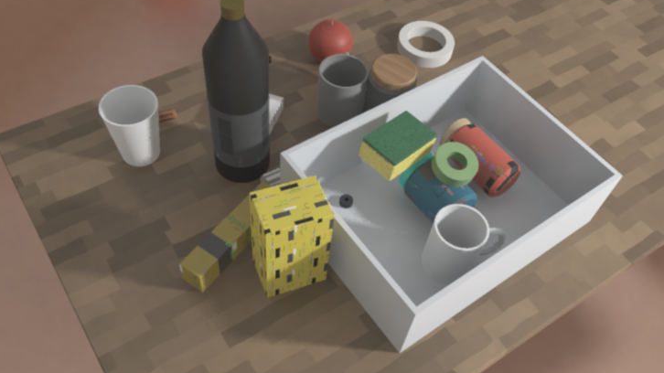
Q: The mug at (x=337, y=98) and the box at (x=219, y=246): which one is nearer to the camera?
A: the box
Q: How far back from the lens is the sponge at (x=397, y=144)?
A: ~0.914 metres
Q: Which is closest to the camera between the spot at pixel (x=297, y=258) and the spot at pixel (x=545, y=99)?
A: the spot at pixel (x=297, y=258)
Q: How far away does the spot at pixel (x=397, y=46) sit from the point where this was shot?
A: ~1.229 metres
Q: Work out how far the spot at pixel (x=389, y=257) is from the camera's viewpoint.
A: ~0.937 metres
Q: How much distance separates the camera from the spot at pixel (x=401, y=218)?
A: ~0.982 metres
